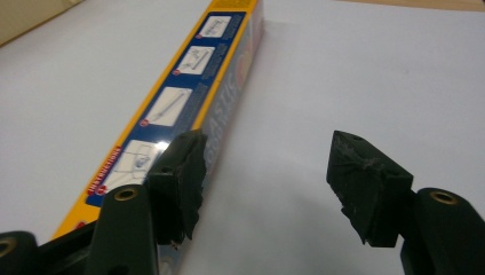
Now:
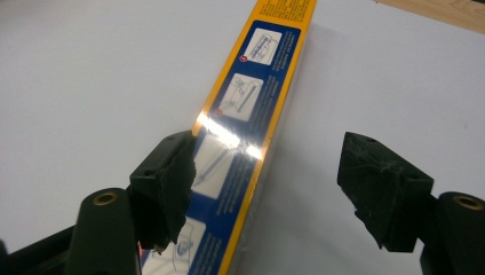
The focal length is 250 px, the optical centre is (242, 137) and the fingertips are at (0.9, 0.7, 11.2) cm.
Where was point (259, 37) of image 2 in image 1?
[212, 21]
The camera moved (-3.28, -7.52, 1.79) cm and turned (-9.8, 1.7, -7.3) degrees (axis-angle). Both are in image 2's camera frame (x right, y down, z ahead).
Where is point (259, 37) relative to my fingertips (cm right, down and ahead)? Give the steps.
In image 1: (212, 21)
Lens distortion: small
With the camera's turn undone = (212, 21) rotated by (9.8, -1.7, 7.3) degrees = (220, -40)
Disparity in y = -40 - 37 = -77 px
Pixels from centre = -40 - 137 = -177 px
Depth = (focal length · move down - pixels from centre · move ahead) / disparity = (250 · (-7.52) - (-177) · 1.79) / (-77) = (-1880 - (-316.83)) / (-77) = -1563.17 / (-77) = 20.3 cm
Right of the camera = (x - centre x) · depth / focal length = (259 - 242) · 20.3 / 250 = 1.4 cm
Down from the camera = (y - centre y) · depth / focal length = (37 - 137) · 20.3 / 250 = -8.1 cm
From the fingertips = (right, down, depth) - fingertips = (1.4, -8.1, 20.3) - (0.9, 0.7, 11.2) = (0.5, -8.8, 9.1) cm
Between the fingers? no
